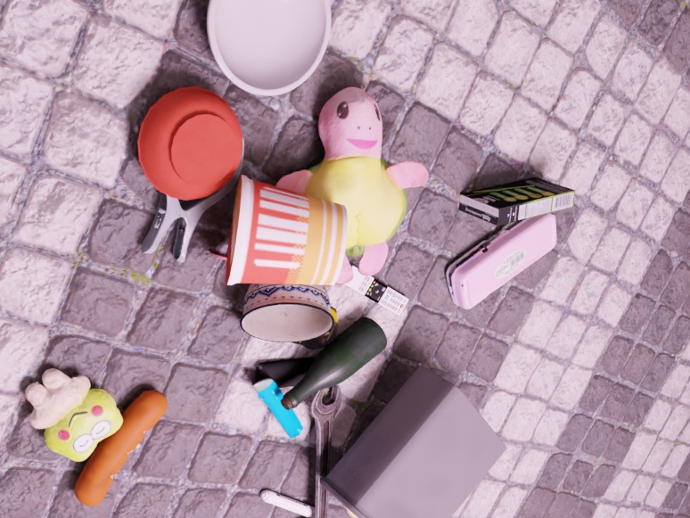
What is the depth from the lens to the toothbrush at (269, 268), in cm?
103.5
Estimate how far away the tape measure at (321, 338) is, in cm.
108.9
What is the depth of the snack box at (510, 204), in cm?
117.4
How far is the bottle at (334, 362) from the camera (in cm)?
110.2
